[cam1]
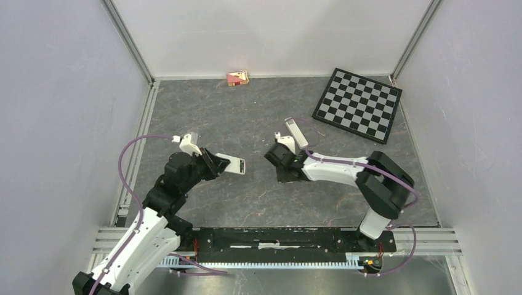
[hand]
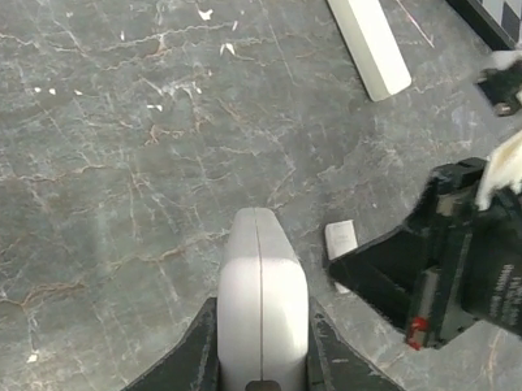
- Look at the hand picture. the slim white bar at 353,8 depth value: 42.7 centimeters
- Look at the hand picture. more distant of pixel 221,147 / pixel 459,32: pixel 459,32
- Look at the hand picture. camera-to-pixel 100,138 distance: 30.2 centimeters
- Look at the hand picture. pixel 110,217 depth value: 29.6 centimeters
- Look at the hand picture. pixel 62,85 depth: 29.5 centimeters
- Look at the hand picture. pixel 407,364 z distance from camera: 42.3 centimeters
